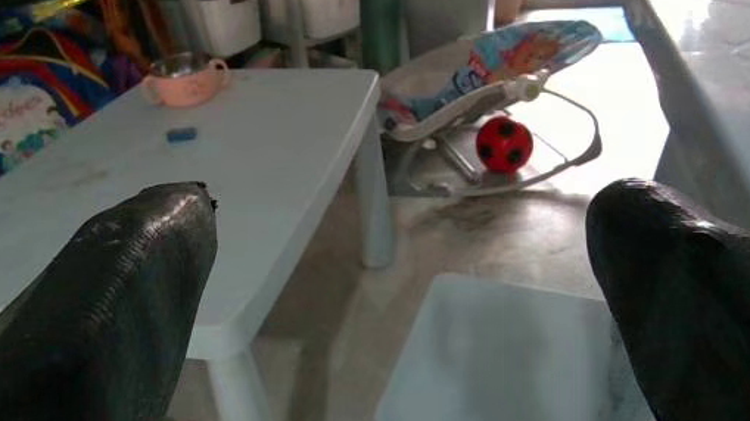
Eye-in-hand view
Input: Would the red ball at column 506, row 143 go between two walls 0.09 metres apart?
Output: Nope.
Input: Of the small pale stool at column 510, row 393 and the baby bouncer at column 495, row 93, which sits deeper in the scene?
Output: baby bouncer
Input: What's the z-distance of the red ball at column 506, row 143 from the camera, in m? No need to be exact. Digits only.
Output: 1.4
